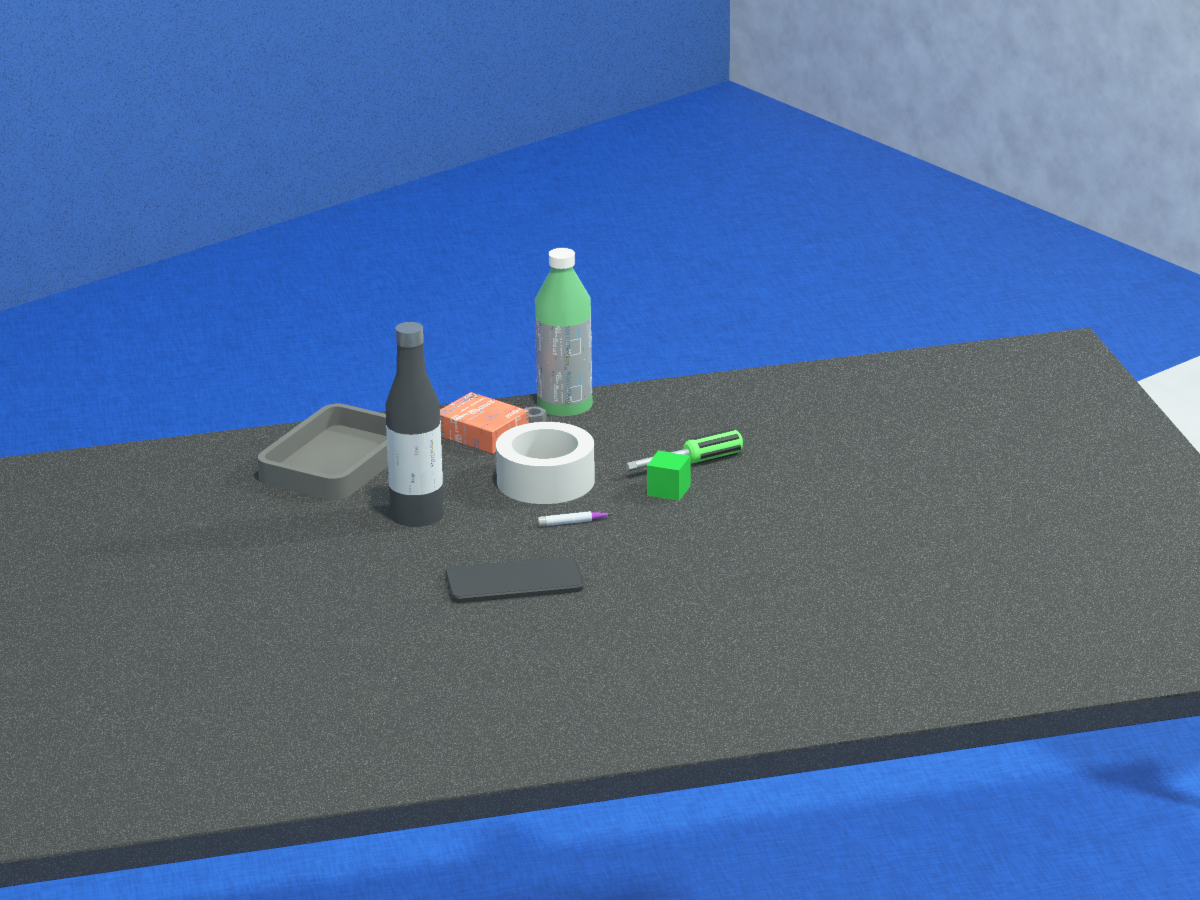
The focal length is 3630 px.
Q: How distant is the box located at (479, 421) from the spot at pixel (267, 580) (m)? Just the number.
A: 0.39
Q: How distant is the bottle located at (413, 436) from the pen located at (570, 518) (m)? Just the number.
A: 0.20
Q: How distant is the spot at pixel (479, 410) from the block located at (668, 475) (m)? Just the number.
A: 0.28
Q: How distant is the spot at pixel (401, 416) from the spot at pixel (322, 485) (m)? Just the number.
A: 0.17
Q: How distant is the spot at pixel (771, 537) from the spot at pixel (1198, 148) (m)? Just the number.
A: 2.83
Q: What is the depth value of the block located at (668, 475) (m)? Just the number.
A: 4.08
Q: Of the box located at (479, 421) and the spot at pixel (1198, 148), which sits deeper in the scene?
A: spot at pixel (1198, 148)
